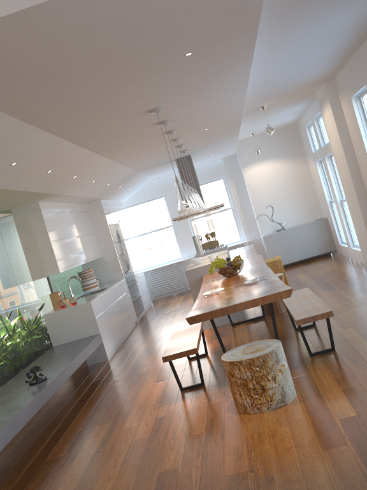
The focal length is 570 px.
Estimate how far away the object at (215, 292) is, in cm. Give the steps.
Opposite edges: (203, 294), (224, 289)
Actual size ≈ 21.4 cm
Apparent size = sqrt((224 - 203)^2 + (294 - 289)^2) = 22 px
Depth = focal length * actual size / apparent size = 570 * 21.4 / 22 = 554.5 cm
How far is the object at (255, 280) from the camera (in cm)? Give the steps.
Opposite edges: (244, 283), (266, 278)
Actual size ≈ 22.3 cm
Apparent size = sqrt((266 - 244)^2 + (283 - 278)^2) = 23 px
Depth = focal length * actual size / apparent size = 570 * 22.3 / 23 = 552.7 cm
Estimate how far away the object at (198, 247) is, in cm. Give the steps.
Opposite edges: (195, 235), (201, 256)
Actual size ≈ 36.3 cm
Apparent size = sqrt((201 - 195)^2 + (256 - 235)^2) = 22 px
Depth = focal length * actual size / apparent size = 570 * 36.3 / 22 = 940.5 cm
